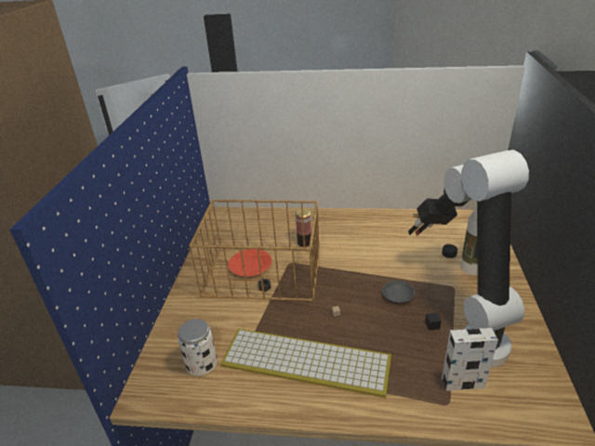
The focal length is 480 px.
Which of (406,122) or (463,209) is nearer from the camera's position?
(406,122)

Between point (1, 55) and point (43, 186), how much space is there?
412 millimetres

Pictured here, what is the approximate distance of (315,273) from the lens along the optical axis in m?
1.525

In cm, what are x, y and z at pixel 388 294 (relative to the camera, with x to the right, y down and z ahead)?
(27.8, 21.8, 146.0)

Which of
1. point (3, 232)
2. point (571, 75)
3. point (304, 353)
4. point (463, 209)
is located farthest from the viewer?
point (571, 75)

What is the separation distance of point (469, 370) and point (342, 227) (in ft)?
2.526

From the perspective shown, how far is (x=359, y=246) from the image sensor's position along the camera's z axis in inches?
65.94

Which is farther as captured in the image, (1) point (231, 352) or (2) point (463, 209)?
(2) point (463, 209)

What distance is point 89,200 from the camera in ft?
3.461

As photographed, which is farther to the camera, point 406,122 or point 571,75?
point 571,75

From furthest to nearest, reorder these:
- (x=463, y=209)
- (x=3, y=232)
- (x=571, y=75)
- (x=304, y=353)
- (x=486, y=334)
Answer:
1. (x=571, y=75)
2. (x=463, y=209)
3. (x=3, y=232)
4. (x=304, y=353)
5. (x=486, y=334)

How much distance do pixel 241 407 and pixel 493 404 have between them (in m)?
0.603

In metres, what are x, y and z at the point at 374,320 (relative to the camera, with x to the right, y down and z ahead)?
(0.222, 0.281, 1.379)

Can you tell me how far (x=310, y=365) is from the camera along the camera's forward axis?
123.7cm

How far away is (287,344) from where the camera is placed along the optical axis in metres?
1.298

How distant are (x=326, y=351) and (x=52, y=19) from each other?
1.408 m

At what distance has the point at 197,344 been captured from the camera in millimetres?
1183

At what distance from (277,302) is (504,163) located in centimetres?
76.4

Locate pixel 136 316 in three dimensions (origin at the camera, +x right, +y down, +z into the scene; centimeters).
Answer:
(-43.7, 25.3, 129.1)

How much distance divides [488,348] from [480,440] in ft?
0.660

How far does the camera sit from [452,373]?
3.721ft

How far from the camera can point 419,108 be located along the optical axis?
163.3cm

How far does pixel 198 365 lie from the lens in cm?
121.8
